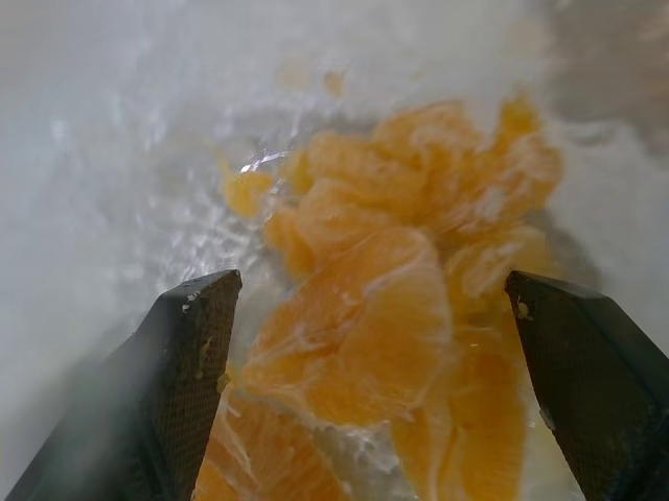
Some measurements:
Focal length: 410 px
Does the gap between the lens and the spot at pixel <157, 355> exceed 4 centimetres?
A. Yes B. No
A

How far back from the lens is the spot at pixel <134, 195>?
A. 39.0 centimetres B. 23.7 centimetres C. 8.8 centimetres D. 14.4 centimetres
D

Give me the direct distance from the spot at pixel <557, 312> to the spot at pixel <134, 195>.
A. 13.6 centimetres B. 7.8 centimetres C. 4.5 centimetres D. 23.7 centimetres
A

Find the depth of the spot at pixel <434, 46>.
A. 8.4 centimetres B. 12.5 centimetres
B

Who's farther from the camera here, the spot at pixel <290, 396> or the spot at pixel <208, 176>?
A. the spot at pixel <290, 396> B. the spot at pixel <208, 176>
B

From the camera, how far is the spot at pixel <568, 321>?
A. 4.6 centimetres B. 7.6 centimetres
B

